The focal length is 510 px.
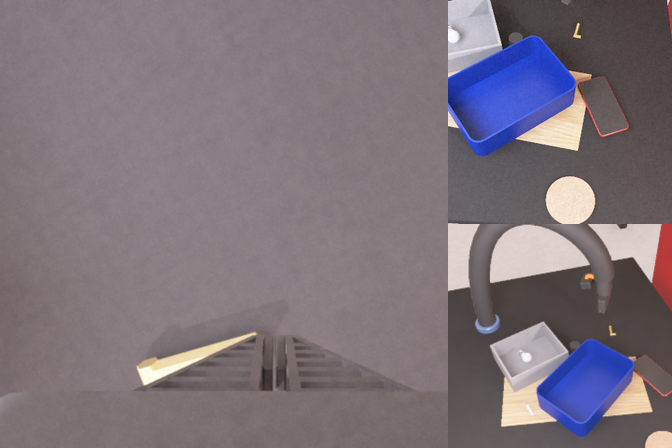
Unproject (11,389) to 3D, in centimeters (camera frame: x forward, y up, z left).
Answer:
(19.6, -6.1, 7.8)

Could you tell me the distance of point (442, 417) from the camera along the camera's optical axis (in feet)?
0.212

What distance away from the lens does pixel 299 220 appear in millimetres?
173

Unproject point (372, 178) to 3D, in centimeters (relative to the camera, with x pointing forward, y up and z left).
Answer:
(16.8, 1.6, -5.0)

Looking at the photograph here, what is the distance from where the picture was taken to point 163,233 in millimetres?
179

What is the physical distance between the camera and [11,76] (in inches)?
6.80

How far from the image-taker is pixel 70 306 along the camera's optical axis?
0.187 metres

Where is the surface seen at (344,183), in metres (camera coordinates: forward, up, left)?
(0.169, 0.014, -0.041)

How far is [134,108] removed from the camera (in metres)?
0.171

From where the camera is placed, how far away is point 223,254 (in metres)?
0.178

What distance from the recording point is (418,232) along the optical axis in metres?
0.170

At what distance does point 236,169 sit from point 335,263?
0.155 feet

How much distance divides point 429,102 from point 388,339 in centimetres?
8.3

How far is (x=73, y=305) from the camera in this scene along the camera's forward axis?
187mm
